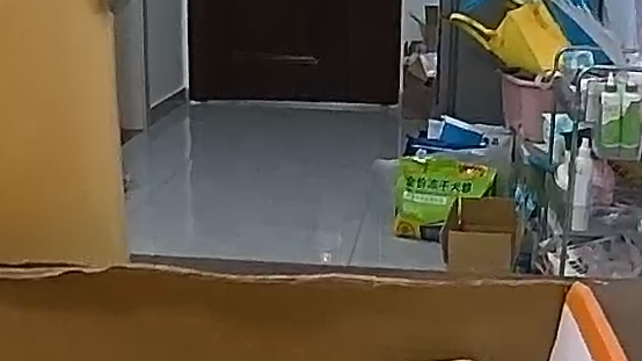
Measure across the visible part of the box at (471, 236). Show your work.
Actual size ≈ 18.3 cm
Endpoints: (443, 236), (518, 236)
Apparent size = 518 − 443 = 75 px
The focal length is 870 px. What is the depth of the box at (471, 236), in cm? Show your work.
Distance from the camera = focal length × actual size ÷ apparent size = 870 × 18.3 ÷ 75 = 212.3 cm
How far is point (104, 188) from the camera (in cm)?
43.4
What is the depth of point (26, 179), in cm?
39.9
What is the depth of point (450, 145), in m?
2.801
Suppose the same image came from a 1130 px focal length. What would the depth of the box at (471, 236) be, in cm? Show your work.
Distance from the camera = focal length × actual size ÷ apparent size = 1130 × 18.3 ÷ 75 = 275.7 cm
